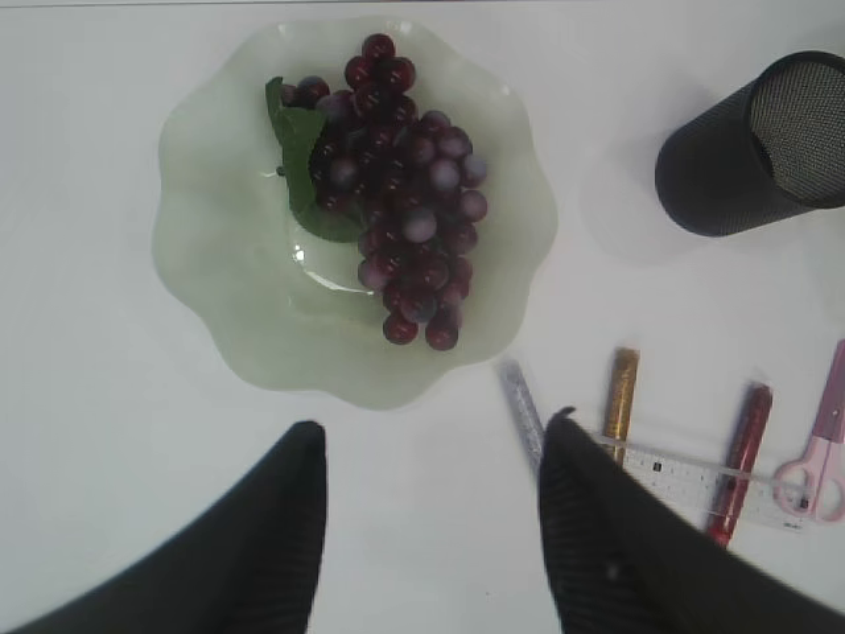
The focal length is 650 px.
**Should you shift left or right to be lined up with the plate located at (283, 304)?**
Left

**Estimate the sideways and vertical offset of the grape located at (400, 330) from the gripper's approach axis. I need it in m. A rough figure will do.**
0.02 m left, 0.07 m down

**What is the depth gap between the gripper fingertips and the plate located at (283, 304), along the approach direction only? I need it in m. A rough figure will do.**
0.26 m

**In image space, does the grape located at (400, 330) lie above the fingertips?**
Yes

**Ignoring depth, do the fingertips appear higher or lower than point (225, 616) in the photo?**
Higher

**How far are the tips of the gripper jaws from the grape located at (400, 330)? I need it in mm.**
219 mm

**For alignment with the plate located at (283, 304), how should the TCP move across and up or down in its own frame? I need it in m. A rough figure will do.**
0.09 m left, 0.07 m down

